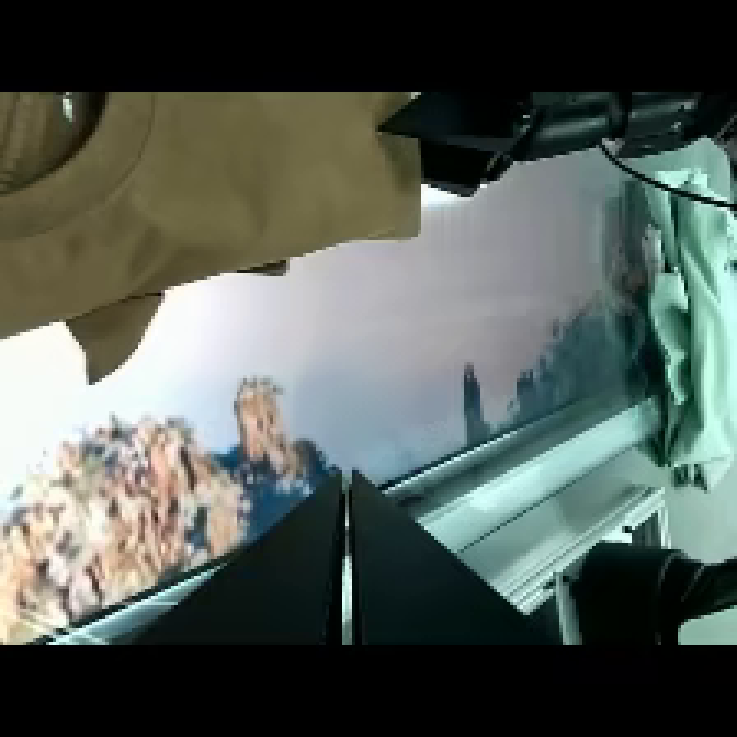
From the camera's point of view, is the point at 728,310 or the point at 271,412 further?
the point at 728,310

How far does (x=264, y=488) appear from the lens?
19.05 inches

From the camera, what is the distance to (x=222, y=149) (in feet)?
1.299

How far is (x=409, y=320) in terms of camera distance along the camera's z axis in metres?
0.586

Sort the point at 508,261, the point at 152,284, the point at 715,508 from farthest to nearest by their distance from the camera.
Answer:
the point at 715,508 → the point at 508,261 → the point at 152,284

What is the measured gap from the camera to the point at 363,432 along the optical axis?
1.802 ft

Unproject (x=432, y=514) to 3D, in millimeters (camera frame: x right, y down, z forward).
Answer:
(67, 100, 592)

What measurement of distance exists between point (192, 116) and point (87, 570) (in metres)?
0.233

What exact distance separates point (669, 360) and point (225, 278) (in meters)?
0.590

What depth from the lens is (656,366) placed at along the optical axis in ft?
2.906

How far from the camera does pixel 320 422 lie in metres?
0.519

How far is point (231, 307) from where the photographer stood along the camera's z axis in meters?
0.465

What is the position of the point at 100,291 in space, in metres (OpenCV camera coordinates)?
(-0.119, -0.044, 0.388)

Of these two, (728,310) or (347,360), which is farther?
(728,310)

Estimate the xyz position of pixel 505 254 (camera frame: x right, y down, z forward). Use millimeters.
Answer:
(139, -108, 678)

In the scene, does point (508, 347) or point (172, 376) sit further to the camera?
point (508, 347)

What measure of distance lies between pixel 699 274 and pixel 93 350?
0.688 meters

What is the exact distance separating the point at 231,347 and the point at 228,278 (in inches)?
1.60

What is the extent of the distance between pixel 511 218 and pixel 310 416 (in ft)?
0.954

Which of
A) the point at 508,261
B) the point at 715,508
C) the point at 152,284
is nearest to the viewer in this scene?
the point at 152,284

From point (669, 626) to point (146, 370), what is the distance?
1.614ft

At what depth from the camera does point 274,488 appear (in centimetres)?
49.0

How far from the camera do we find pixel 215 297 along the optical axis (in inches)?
17.95
